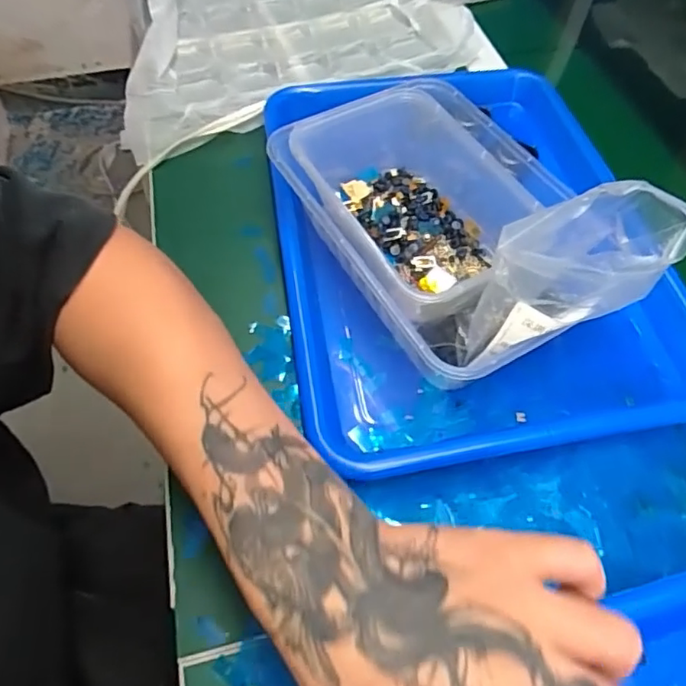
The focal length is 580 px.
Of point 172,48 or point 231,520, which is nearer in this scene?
point 231,520

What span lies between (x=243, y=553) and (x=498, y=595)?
0.310 ft

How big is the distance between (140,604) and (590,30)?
1.10m

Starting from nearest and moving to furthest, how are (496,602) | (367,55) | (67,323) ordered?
(496,602) < (67,323) < (367,55)

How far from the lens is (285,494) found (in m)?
0.24

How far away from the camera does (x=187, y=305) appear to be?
0.30 metres

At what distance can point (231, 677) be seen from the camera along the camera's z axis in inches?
11.29

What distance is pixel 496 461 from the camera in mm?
334

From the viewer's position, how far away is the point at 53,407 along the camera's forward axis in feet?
3.84

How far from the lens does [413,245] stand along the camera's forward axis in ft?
1.29

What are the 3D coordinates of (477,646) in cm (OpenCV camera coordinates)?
(4.6, 10.0, 20.8)

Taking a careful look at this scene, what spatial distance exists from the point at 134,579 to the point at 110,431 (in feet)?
2.55

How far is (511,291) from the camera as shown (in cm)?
28.2

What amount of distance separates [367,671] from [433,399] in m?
0.17

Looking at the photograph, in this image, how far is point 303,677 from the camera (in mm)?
219

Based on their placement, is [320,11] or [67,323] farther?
[320,11]

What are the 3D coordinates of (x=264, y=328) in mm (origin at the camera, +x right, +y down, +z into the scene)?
(-50, -12, 381)

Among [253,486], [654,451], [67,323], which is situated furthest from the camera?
[654,451]

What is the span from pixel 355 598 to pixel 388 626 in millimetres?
14

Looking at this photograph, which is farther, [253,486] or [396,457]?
[396,457]

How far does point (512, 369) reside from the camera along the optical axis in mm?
357

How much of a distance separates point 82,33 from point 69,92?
20.1 centimetres

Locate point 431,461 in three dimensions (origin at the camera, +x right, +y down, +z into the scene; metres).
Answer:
(0.047, 0.060, 0.310)
